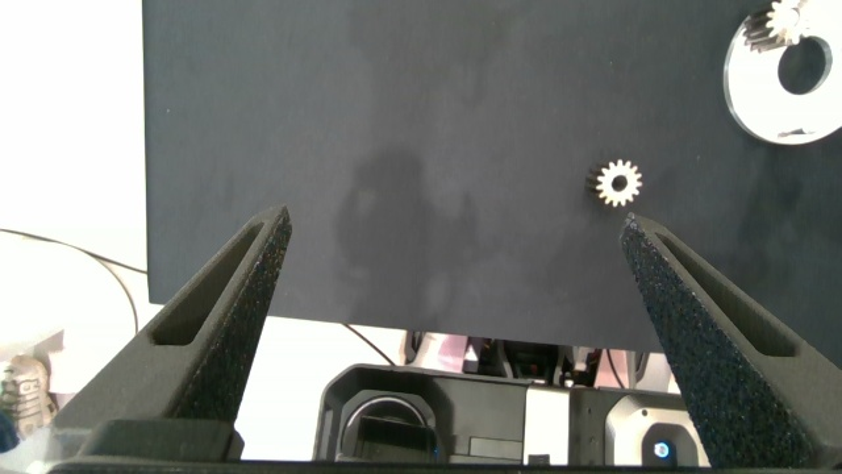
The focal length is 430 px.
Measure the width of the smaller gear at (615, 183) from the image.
about 0.042 metres
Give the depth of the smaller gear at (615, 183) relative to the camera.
about 0.398 metres
